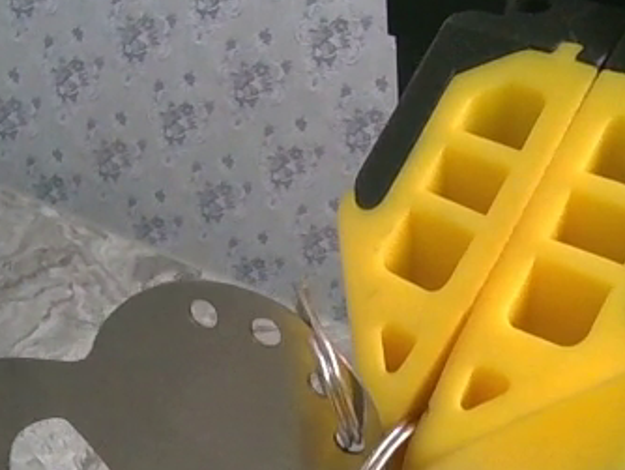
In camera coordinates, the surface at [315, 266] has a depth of 31 inches.
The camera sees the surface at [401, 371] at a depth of 4 inches.
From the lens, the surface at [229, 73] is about 28 inches away.
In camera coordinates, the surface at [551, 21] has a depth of 5 inches.
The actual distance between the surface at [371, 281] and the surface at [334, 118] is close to 25 inches.
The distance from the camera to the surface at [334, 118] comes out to 28 inches.
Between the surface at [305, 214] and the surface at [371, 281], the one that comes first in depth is the surface at [371, 281].
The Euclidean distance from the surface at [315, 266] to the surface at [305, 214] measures 2 inches.
